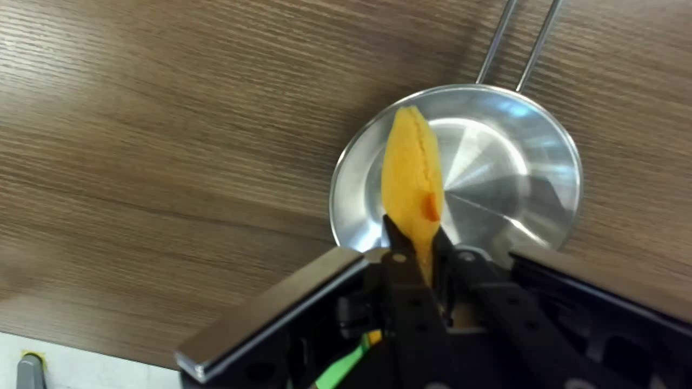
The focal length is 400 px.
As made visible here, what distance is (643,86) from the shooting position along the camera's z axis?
224mm

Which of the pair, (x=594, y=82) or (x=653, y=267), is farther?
(x=653, y=267)

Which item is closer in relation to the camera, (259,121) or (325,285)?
(325,285)

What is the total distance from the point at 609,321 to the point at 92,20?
0.283m

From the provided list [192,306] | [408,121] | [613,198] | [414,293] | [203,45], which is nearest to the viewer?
[414,293]

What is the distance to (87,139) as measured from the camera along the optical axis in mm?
263

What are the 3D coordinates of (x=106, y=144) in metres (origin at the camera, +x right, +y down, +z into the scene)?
(-0.160, -0.034, 0.263)

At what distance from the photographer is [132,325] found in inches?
13.12

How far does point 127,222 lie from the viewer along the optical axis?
0.289 m

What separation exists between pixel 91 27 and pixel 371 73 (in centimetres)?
16.5

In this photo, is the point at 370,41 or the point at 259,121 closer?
the point at 370,41

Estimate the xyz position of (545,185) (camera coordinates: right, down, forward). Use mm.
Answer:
(110, -6, 222)

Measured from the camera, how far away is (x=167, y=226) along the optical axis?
28.8 centimetres

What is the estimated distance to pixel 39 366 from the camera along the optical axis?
1.186 feet

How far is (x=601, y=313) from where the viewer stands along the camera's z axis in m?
0.104

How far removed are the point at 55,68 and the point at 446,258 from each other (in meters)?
0.259

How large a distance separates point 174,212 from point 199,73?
0.334 feet

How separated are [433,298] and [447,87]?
140 mm

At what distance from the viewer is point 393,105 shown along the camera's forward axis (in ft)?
0.710

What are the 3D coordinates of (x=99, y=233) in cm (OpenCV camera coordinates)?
(-18.5, 2.8, 29.5)

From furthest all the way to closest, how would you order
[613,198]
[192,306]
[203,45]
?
[192,306] → [613,198] → [203,45]

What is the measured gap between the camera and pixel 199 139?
0.844 feet

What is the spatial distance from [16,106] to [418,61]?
256 millimetres
